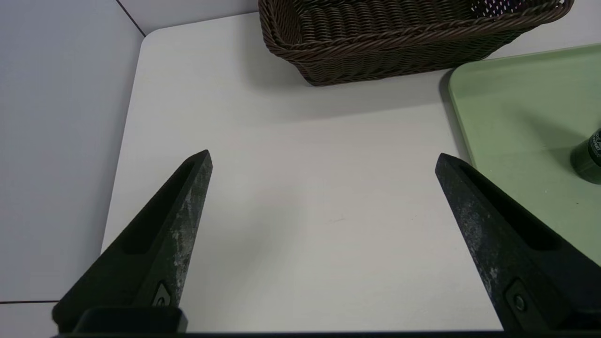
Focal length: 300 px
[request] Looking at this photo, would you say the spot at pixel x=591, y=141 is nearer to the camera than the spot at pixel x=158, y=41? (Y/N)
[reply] Y.
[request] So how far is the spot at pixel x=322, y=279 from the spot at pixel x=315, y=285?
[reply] Looks like 0.9 centimeters.
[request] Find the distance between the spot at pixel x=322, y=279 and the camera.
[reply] Around 30.4 centimeters.
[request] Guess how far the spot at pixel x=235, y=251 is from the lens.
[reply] Roughly 32.8 centimeters from the viewpoint.
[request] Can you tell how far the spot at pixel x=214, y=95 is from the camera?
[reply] It's roughly 42.0 centimeters from the lens.
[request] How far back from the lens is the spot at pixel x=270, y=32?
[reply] That's 31.1 centimeters.
